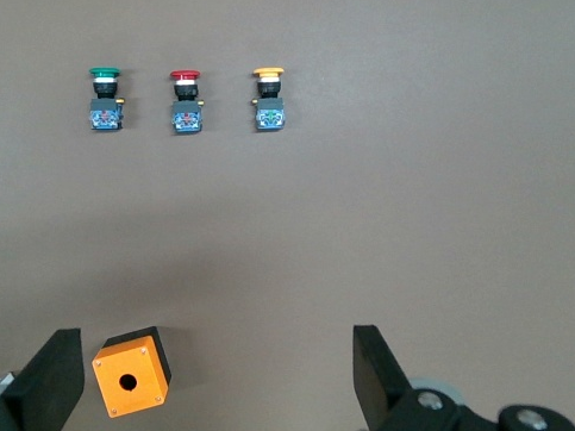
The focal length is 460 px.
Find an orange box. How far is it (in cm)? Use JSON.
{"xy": [130, 364], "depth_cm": 57.6}
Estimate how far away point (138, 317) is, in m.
0.63
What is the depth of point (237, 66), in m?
0.61
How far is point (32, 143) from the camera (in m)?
0.62
